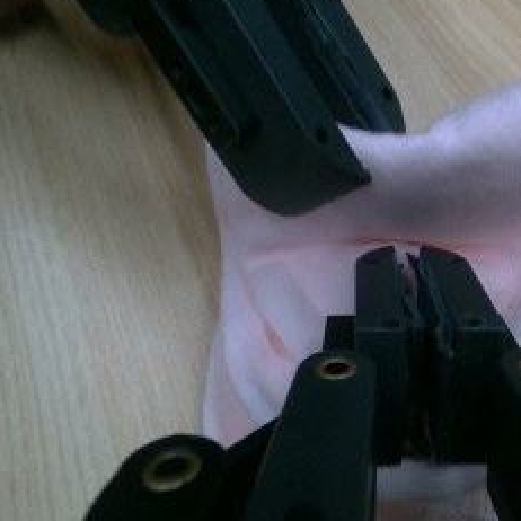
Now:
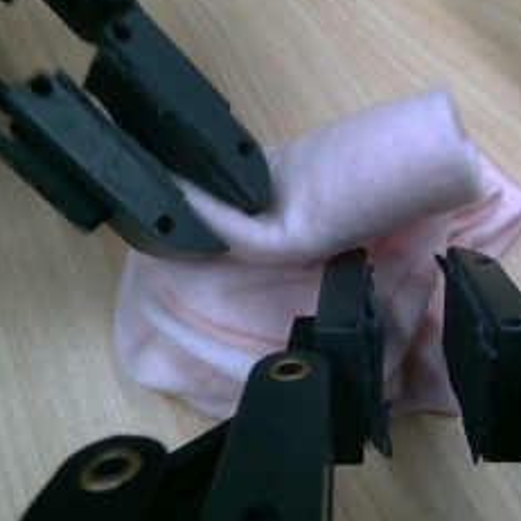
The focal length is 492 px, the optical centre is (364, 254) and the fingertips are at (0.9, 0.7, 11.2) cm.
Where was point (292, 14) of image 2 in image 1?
[388, 23]
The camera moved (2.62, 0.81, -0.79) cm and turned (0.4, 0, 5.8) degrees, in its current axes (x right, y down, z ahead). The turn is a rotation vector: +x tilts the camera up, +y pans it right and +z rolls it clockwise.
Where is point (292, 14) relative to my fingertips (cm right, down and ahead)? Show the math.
Match in image 1: (388, 23)
Lens distortion: small
Corrected for the turn = (388, 23) rotated by (-0.4, 0, -5.8) degrees = (365, 26)
Parallax in x = 365 - 292 = 73 px
Pixels from centre = 365 - 364 = 1 px
Depth = (focal length * move right - pixels from centre * move ahead) / parallax = (492 * 2.62 - 1 * (-0.79)) / 73 = (1289.04 - (-0.79)) / 73 = 1289.83 / 73 = 17.7 cm
Right of the camera = (x - centre x) * depth / focal length = (292 - 364) * 17.7 / 492 = -2.6 cm
Down from the camera = (y - centre y) * depth / focal length = (14 - 254) * 17.7 / 492 = -8.6 cm
From the fingertips = (right, down, depth) - fingertips = (-2.6, -8.6, 17.7) - (0.9, 0.7, 11.2) = (-3.5, -9.3, 6.5) cm
Would closing now pinch that exact spot? no
